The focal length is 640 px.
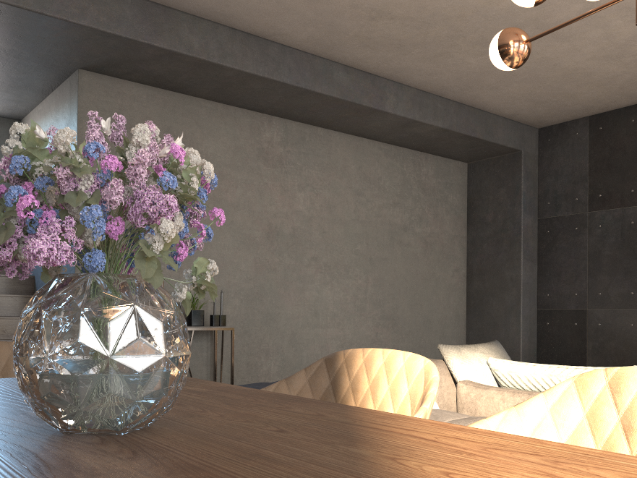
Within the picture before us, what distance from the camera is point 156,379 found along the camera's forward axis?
73 centimetres

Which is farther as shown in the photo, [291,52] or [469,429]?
[291,52]

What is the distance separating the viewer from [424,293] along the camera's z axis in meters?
7.14

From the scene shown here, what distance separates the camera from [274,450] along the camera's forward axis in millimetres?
664

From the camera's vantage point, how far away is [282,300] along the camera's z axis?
5.91 meters

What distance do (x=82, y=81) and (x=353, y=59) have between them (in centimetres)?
217

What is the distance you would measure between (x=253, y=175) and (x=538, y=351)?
149 inches

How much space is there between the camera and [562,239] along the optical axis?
23.2ft

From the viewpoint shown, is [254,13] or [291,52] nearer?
[254,13]

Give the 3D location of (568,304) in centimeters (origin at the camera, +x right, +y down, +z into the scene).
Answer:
(269, 71, 692)

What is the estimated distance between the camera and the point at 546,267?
23.5 feet

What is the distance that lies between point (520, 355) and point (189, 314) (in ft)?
12.4

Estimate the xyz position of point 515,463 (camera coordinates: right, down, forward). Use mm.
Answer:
(198, 224, 627)

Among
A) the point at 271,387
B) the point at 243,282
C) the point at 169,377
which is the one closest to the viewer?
the point at 169,377

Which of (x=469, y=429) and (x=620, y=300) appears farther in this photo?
(x=620, y=300)

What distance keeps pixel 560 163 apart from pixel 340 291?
288 cm

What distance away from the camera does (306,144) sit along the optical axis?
6.26 m

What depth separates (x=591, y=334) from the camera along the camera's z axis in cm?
669

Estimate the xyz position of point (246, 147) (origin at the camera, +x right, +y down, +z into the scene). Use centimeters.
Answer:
(-65, -81, 581)

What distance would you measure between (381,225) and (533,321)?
2066 millimetres

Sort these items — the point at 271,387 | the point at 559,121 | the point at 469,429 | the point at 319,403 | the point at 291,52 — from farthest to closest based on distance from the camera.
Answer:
1. the point at 559,121
2. the point at 291,52
3. the point at 271,387
4. the point at 319,403
5. the point at 469,429

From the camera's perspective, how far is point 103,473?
0.55 m

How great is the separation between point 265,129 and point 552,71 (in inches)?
101
